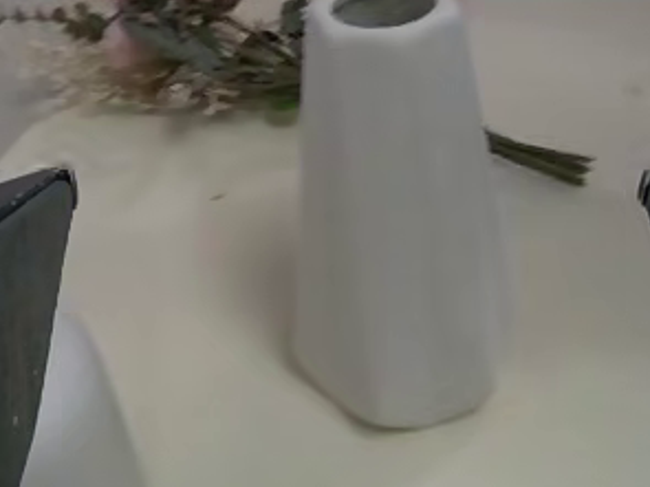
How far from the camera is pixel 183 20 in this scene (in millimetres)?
441

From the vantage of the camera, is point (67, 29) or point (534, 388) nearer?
point (534, 388)

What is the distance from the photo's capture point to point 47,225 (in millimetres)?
90

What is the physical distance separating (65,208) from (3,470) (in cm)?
2.9

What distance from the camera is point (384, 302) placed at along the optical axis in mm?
264

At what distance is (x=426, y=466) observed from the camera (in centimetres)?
28.9

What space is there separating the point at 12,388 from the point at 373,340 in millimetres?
196

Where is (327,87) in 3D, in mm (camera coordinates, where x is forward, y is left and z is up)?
(235, -1, 43)

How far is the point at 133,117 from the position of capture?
0.46 m

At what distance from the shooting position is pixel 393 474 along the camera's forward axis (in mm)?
287

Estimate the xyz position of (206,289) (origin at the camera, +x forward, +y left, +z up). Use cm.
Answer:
(35.7, 4.9, -1.8)

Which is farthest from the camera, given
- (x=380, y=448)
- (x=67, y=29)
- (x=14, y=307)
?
(x=67, y=29)

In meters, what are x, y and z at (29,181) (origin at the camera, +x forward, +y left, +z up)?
(0.092, 0.032, 0.007)

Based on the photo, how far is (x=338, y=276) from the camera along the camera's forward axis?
265 mm

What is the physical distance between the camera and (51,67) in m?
0.51

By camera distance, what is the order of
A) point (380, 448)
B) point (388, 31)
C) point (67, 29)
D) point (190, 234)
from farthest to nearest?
point (67, 29) → point (190, 234) → point (380, 448) → point (388, 31)

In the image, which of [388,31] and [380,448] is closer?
[388,31]

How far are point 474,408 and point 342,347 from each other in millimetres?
55

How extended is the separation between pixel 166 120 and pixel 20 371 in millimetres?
386

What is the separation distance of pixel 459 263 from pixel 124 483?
4.61 inches

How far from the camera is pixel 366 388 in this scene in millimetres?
284

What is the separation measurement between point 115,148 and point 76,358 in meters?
0.23
